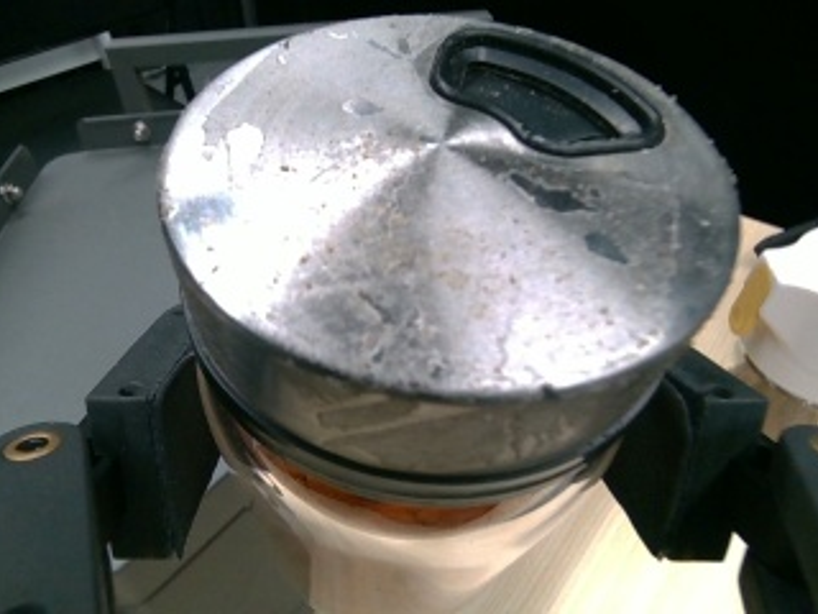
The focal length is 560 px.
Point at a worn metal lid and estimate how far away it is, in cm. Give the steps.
Location: (448, 203)
Endpoints: (169, 245), (734, 245)
Apparent size = 734 - 169 = 565 px
Physical size ≈ 5.5 cm
Depth = focal length * physical size / apparent size = 560 * 5.5 / 565 = 5.5 cm
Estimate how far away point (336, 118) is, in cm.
6.2
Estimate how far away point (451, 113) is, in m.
0.06
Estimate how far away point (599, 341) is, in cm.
4.7
